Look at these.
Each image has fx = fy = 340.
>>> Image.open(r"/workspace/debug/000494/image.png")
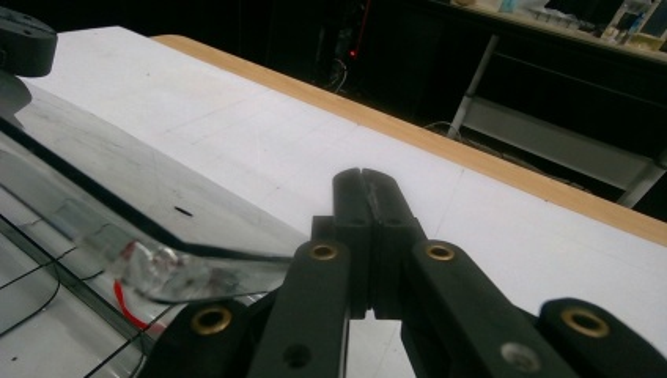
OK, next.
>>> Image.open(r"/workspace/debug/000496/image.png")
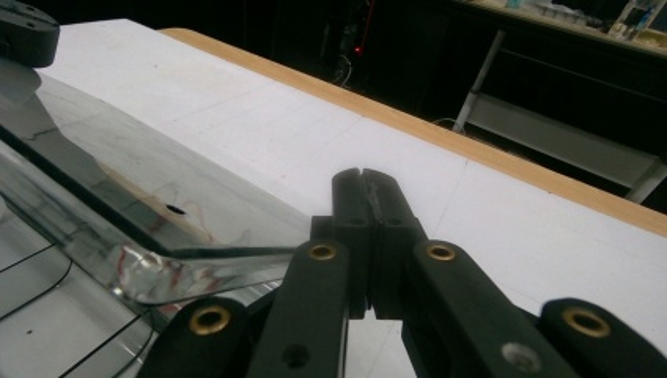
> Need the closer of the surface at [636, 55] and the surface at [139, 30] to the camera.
The surface at [139, 30].
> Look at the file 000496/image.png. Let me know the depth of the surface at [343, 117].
0.371 m.
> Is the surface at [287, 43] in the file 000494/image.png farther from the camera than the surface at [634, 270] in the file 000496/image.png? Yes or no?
Yes.
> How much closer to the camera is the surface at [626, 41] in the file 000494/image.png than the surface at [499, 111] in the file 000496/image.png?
0.555 m.
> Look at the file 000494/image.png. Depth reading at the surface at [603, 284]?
0.244 m.
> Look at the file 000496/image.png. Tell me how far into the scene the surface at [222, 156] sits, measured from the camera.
0.275 m.
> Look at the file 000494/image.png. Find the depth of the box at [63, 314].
0.159 m.
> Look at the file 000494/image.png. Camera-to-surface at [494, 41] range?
1.356 m.
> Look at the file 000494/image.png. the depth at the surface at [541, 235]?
0.277 m.
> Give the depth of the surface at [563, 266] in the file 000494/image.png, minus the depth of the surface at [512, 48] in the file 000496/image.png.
-1.098 m.
